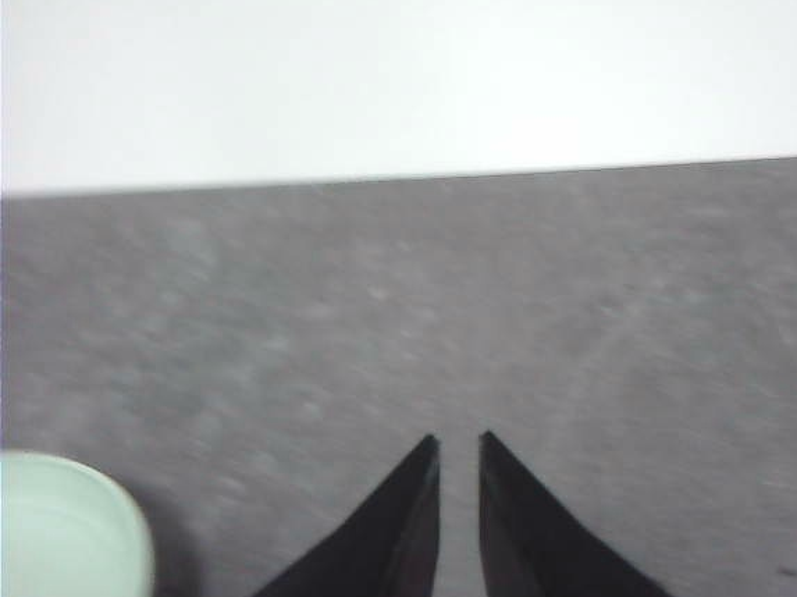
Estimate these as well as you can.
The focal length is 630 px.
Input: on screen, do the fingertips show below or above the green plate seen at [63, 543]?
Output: Above
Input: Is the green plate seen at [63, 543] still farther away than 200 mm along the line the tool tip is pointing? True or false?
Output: False
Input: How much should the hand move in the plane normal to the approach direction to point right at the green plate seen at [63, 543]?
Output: 171 mm to the left / 123 mm down
